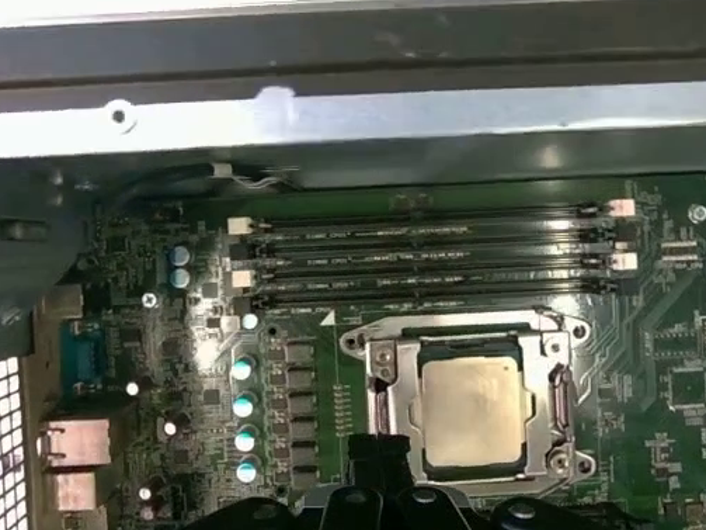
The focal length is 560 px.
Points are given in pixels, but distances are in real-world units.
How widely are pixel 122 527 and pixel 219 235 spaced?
0.127 metres

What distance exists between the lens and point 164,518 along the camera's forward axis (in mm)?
229

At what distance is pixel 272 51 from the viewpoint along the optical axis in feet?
0.257

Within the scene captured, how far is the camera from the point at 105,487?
0.213 m

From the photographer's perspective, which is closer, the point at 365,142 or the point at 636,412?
the point at 365,142

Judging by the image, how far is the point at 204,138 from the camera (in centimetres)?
8.0

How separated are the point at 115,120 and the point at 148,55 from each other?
10mm

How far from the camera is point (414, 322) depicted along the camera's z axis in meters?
0.229

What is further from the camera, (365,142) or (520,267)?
(520,267)

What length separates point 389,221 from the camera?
22.8 centimetres

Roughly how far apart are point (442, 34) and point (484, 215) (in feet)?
0.511

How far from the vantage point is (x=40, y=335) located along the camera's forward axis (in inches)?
7.93

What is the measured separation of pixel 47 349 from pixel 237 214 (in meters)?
0.088

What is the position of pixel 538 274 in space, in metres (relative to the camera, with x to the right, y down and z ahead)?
(0.076, 0.004, 0.229)

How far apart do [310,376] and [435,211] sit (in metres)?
0.083

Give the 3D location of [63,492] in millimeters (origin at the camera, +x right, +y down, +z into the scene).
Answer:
(-105, 83, 202)

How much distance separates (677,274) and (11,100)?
0.242 meters

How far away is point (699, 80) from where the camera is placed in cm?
8.1

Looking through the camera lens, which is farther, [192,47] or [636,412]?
[636,412]

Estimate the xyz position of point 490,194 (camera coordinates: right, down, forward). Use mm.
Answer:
(56, -29, 228)

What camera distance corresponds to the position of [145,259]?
22.8cm
